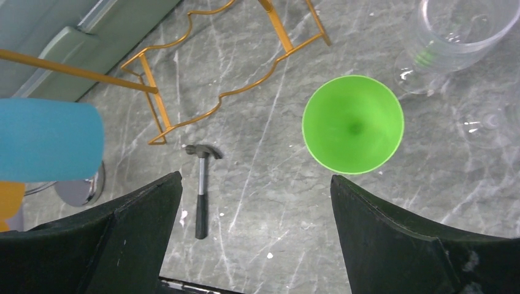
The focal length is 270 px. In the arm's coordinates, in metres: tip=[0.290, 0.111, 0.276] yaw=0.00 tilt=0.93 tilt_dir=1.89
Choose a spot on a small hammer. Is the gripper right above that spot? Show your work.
Small hammer: pixel (203, 150)
Where the gripper would land: (332, 158)
Gap right in the image ≈ -0.213 m
Gap up in the image ≈ 0.010 m
Image right, in the arm's axes = (cos(yaw), sin(yaw)) = (cos(0.00), sin(0.00)) = (1.000, 0.000)
Image up, in the arm's axes = (-sin(yaw), cos(yaw)) = (0.000, 1.000)
Move = gap right · image right + gap up · image up = -0.213 · (1.000, 0.000) + 0.010 · (0.000, 1.000) = (-0.213, 0.010) m
Goal = tip + move = (0.290, 0.111) + (-0.213, 0.010) = (0.077, 0.121) m
Length of the move = √((-0.213)² + 0.010²) = 0.213 m
Lined up (within 0.02 m)? 0.213 ≥ 0.02, so no
